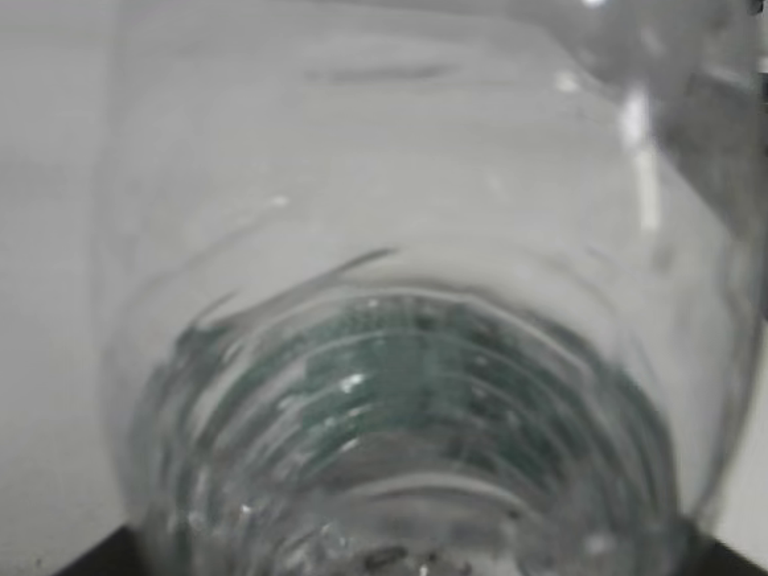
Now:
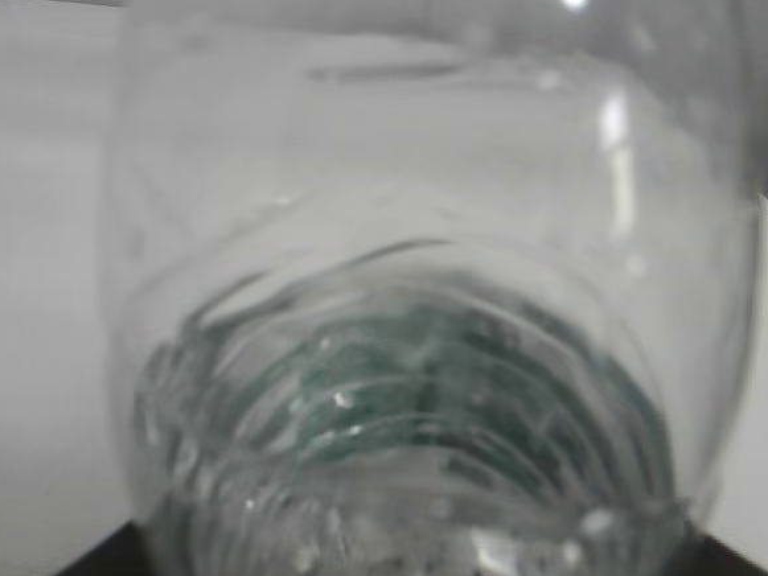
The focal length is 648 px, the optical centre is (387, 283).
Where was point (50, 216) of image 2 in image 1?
out of view
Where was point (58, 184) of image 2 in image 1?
out of view
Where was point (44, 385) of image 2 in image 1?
out of view
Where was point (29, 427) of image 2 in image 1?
out of view
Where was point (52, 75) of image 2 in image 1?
out of view
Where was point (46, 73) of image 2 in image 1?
out of view
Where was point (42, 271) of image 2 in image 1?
out of view
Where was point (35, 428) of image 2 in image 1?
out of view
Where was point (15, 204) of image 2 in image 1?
out of view
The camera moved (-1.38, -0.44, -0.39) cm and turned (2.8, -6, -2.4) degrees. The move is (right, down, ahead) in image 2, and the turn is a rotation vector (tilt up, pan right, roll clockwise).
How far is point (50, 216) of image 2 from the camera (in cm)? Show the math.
Same point in image 1: out of view, so can't triangulate
Depth ~ 30.0 cm
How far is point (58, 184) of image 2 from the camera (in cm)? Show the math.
Same point in image 1: out of view, so can't triangulate
Depth ~ 32.6 cm
